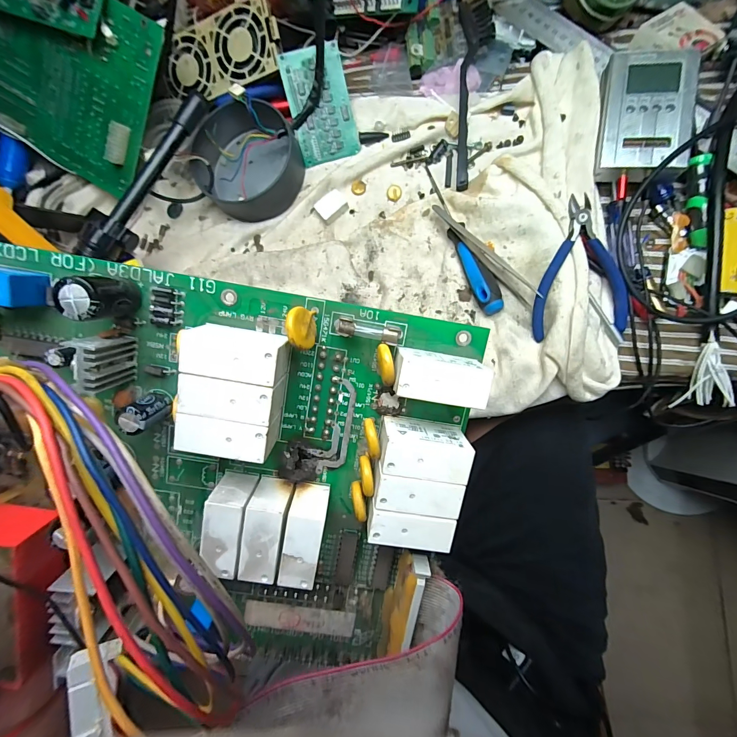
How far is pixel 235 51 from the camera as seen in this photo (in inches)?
13.76

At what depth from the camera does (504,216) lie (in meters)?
0.321

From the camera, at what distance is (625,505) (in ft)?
2.946

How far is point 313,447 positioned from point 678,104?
1.329 ft

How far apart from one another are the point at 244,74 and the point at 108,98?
0.437 feet

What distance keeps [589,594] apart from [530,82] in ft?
1.649

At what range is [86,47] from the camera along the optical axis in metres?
0.331

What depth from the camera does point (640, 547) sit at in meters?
0.886

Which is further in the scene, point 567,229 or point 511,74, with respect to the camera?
point 511,74

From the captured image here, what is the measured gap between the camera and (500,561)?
37.4 centimetres

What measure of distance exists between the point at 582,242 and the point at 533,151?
0.370ft

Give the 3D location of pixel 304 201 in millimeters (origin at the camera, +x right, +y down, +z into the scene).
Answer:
(-67, -173, 370)

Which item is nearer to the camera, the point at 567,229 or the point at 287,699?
the point at 287,699

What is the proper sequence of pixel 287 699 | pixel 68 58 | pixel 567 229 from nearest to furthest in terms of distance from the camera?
pixel 287 699 < pixel 567 229 < pixel 68 58

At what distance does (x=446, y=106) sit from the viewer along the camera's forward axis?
348mm

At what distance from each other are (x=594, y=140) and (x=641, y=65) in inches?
2.52

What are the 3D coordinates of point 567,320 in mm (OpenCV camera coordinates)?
(164, -40, 294)

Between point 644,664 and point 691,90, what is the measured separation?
43.91 inches

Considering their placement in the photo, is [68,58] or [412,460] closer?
[412,460]

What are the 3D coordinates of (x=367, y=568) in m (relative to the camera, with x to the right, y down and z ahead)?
(0.000, 0.084, 0.150)

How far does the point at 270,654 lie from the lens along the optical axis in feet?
0.504

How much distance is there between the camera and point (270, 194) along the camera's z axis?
0.360m

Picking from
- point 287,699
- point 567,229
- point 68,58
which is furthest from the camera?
point 68,58
